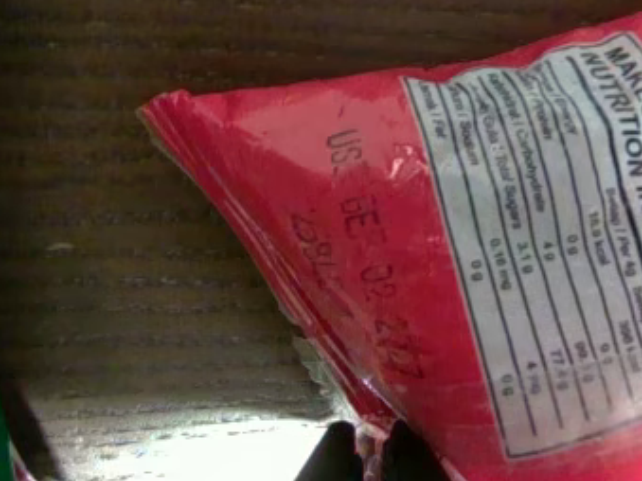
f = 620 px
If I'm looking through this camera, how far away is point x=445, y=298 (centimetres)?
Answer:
Approx. 6.8 centimetres.
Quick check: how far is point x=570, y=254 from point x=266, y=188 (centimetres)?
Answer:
Approx. 3.6 centimetres.
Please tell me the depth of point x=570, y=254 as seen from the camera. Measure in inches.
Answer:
Approx. 2.7 inches.
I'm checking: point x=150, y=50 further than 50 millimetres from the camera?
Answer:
Yes.
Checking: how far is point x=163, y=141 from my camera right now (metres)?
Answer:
Approx. 0.080 metres.
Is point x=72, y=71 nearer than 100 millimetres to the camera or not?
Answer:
Yes.
